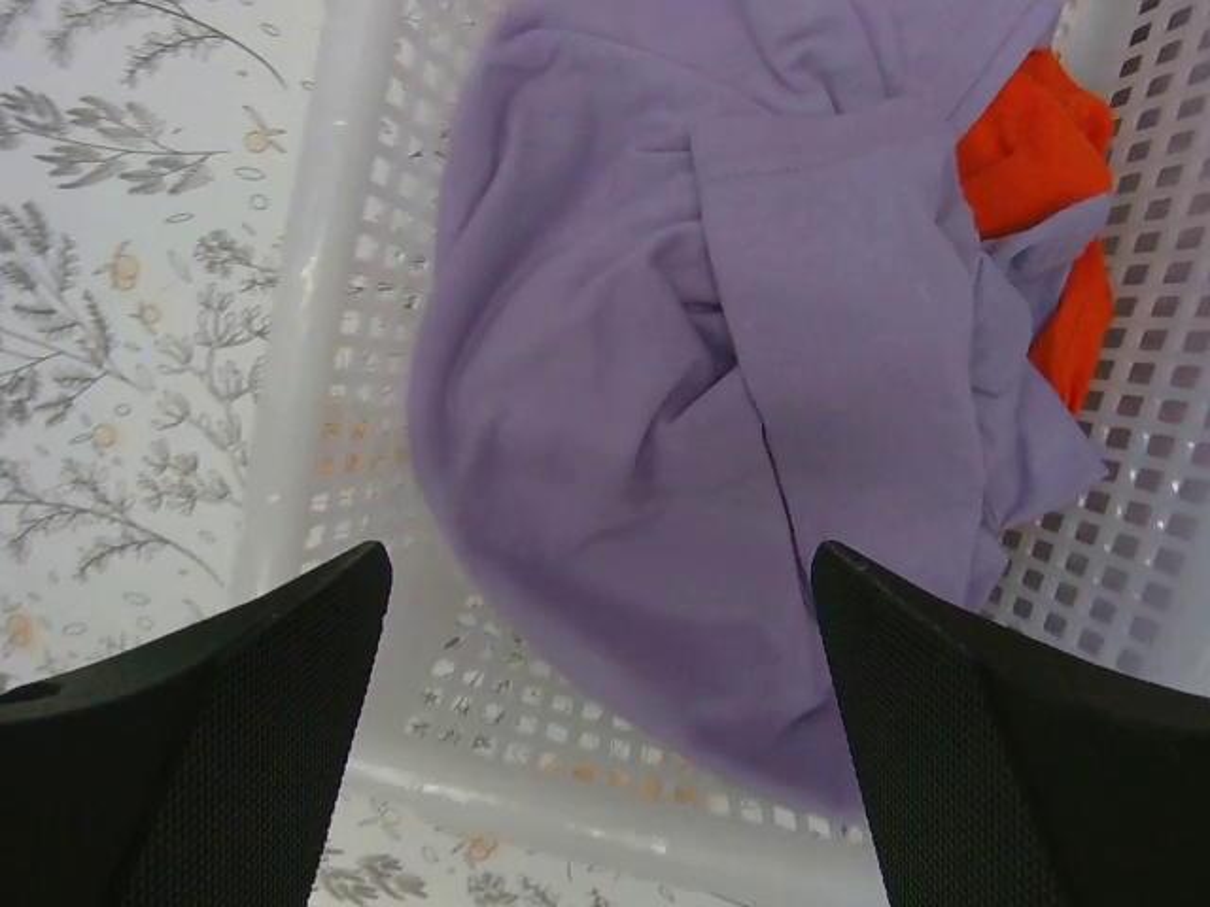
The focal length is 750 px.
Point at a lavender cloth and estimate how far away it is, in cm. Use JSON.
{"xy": [725, 339], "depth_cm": 22.0}
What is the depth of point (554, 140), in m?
0.224
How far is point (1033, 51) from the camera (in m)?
0.240
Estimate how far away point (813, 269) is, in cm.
20.8
